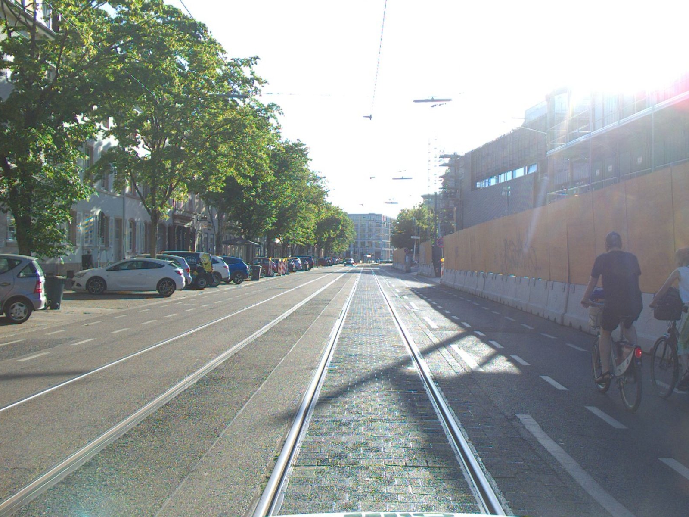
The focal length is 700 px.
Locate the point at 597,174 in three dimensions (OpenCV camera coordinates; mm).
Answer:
(10721, -3392, 29213)

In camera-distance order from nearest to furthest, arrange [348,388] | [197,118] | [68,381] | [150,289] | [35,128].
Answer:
[348,388] < [68,381] < [35,128] < [150,289] < [197,118]

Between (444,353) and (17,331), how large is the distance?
9781mm

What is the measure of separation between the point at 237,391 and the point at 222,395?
0.88 ft

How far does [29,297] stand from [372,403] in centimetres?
1270

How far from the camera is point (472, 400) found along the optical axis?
7.56 m

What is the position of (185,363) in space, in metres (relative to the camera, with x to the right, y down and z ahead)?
(-2.28, 1.44, 10.05)

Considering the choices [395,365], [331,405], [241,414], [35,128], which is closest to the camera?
[241,414]

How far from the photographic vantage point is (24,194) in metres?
19.1

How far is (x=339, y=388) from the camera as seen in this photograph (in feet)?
27.4

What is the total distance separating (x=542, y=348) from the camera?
12.2m

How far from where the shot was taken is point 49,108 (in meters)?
20.8

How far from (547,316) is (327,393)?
1250 cm

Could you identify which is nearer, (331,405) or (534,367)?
(331,405)

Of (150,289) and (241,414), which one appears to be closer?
(241,414)

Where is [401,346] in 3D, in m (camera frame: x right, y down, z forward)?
(1.00, 1.47, 12.24)

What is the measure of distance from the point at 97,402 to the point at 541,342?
8718 mm

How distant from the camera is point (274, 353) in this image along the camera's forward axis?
11.3 meters

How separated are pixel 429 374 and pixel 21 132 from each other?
15.9 m

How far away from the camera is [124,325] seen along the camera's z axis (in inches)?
657

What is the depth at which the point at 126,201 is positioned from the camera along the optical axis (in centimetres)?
4098

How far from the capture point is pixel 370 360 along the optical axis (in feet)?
34.7

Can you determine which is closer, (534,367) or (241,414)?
(241,414)
